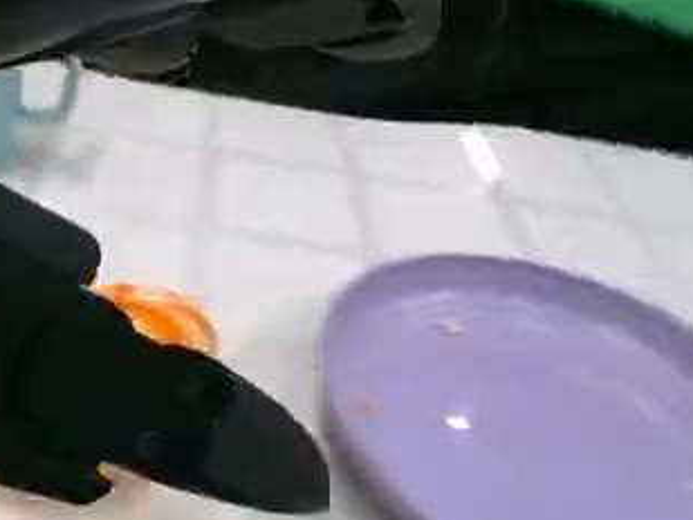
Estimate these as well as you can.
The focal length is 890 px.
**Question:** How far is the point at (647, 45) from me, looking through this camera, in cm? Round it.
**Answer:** 82 cm.

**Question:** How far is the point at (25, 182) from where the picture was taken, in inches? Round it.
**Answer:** 17 in.

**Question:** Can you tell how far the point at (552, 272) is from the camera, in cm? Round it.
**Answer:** 42 cm.

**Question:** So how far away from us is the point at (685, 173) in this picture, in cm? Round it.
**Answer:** 66 cm.

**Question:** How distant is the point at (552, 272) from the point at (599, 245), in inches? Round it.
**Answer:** 4 in.

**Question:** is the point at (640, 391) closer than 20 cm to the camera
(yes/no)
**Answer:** No.

